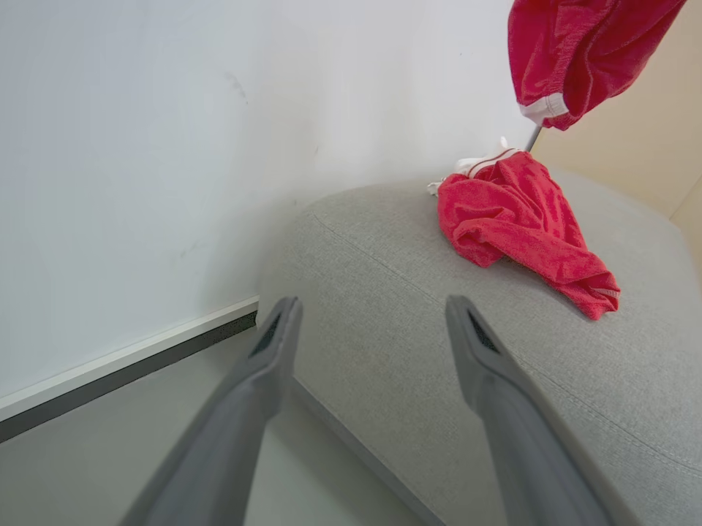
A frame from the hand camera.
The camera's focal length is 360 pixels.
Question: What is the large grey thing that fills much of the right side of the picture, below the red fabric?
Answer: A grey upholstered seat

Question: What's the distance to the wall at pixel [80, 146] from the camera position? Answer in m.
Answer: Roughly 0.360 metres.

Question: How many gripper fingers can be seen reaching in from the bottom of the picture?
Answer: Two fingers

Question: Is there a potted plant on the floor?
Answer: No, there is no potted plant on the floor.

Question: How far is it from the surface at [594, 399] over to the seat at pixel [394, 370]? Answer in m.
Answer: Roughly 0.186 metres.

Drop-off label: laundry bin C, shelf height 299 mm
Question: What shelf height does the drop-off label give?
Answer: 299 mm

